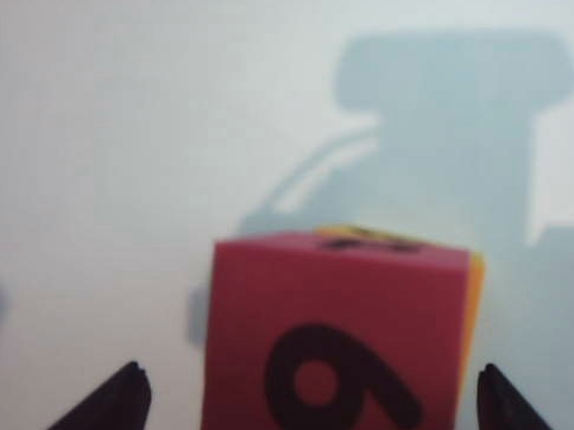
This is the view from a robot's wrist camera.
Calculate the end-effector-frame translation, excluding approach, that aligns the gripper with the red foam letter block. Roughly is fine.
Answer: Right: 3 mm; up: 7 mm
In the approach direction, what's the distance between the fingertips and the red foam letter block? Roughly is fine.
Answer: 5 mm
